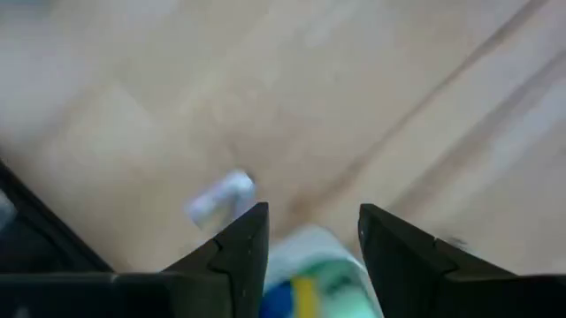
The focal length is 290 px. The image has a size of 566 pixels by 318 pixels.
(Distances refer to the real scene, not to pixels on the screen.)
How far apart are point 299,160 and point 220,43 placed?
0.378ft

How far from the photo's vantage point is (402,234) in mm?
78

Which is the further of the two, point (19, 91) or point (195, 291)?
point (19, 91)

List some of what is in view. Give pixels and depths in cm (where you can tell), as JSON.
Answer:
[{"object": "blurred stapler", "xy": [309, 282]}, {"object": "remover", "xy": [221, 196], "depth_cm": 24.4}]

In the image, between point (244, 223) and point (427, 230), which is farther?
point (427, 230)

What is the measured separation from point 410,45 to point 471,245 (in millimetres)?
184

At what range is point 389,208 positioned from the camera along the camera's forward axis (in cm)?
25.0

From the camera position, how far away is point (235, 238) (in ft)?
0.247

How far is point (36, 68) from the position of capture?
230mm

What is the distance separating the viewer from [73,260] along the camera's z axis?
0.228 meters

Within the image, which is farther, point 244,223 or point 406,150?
point 406,150

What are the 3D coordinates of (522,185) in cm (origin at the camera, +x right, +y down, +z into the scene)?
(21.0, 2.0, 25.1)

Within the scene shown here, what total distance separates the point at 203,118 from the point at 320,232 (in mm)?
138

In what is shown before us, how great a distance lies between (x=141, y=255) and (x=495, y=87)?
1.109 feet

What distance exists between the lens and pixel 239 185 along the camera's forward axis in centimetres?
24.3

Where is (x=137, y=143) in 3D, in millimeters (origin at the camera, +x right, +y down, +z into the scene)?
(-124, -16, 238)

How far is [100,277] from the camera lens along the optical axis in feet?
0.118

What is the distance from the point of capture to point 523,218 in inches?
10.01
